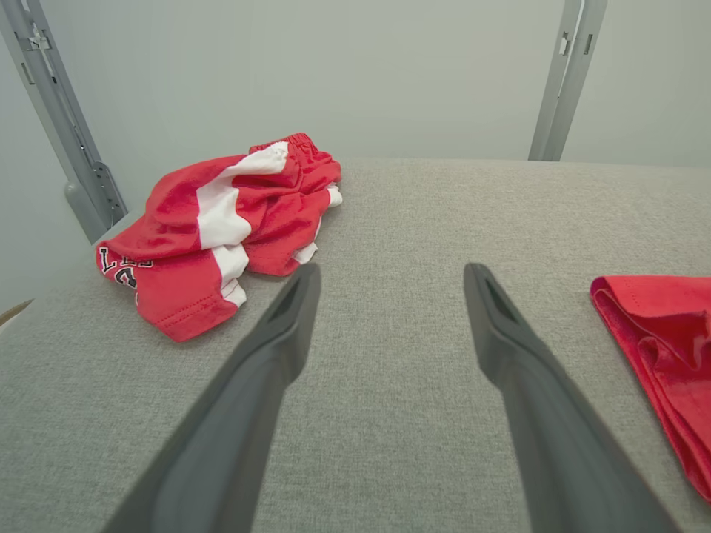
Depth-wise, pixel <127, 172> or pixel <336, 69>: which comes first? Pixel <336, 69>
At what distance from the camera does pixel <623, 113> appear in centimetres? 69.1 centimetres
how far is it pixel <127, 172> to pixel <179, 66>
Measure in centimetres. 29.6 centimetres
